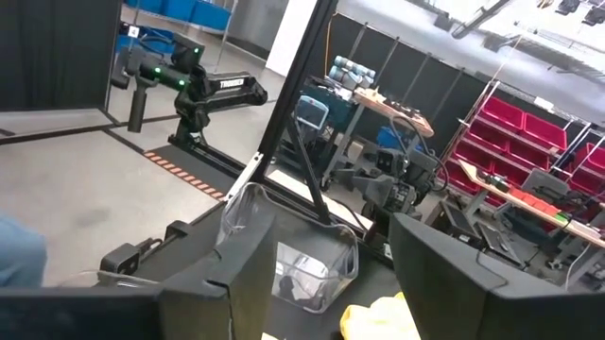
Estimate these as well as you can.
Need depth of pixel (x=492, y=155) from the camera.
Estimated at 4.02 meters.

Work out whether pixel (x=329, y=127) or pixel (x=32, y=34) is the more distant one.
Pixel (x=329, y=127) is deeper.

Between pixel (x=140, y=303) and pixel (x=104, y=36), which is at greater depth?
Pixel (x=104, y=36), by depth.

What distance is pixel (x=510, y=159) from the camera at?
I'd estimate 3.94 meters.

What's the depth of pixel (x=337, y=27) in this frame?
Somewhere near 4.56 meters.

